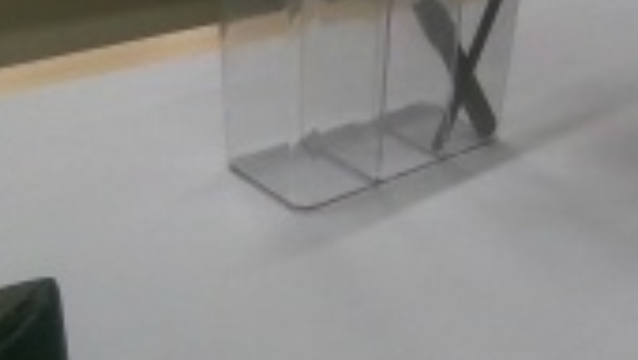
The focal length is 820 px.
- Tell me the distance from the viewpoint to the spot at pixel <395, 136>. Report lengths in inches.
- Approximately 14.0 inches
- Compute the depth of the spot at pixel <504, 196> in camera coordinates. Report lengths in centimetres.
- Approximately 35.7 centimetres
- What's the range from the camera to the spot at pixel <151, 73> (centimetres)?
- Approximately 47.4 centimetres
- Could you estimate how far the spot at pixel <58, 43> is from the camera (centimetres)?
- Approximately 159.8 centimetres
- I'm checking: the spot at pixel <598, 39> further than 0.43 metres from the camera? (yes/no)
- Yes
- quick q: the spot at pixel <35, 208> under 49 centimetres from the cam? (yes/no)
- Yes
